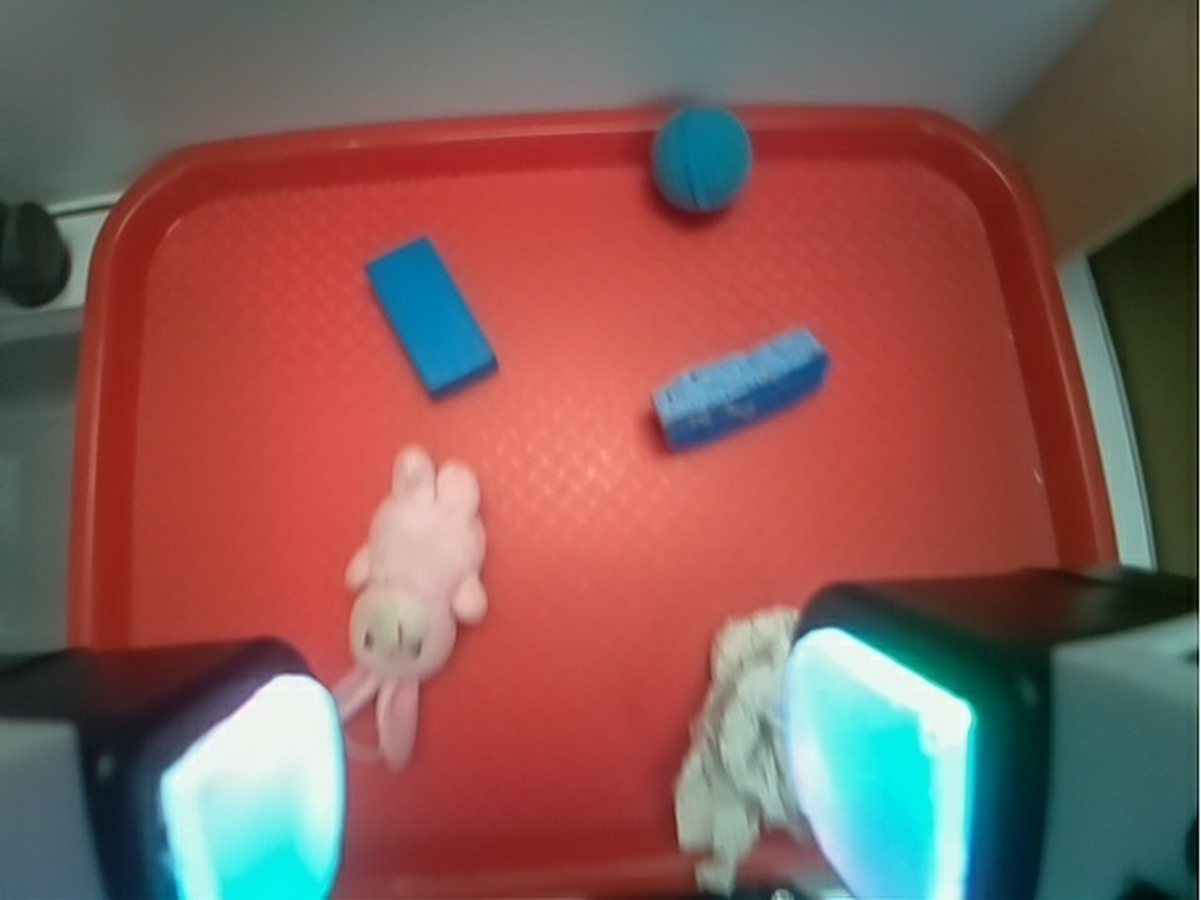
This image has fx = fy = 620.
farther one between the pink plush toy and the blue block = blue block
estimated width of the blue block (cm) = 3
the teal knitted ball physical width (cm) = 4
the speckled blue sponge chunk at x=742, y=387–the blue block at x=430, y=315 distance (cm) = 12
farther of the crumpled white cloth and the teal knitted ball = teal knitted ball
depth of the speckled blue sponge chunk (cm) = 23
